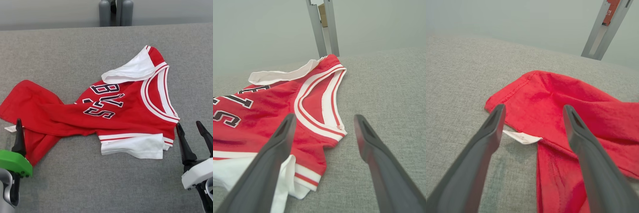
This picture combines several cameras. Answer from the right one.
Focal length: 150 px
- How much distance separates the camera from the small white tag seen at (522, 137)? Answer in a sentence.
- In camera coordinates, the small white tag seen at (522, 137) has a depth of 14.7 cm.
- Measure how much further back pixel (538, 41) is relative to pixel (506, 85). Answer in a sentence.
- Seen from the camera, pixel (538, 41) lies further off than pixel (506, 85) by about 40.3 cm.
- Give me the depth of pixel (444, 127). Answer in a sentence.
- Pixel (444, 127) lies at roughly 15.4 cm from the camera.
- The small white tag seen at (522, 137) from pixel (444, 127), distance? Answer in a sentence.
- The direct distance between the small white tag seen at (522, 137) and pixel (444, 127) works out to 8.7 cm.
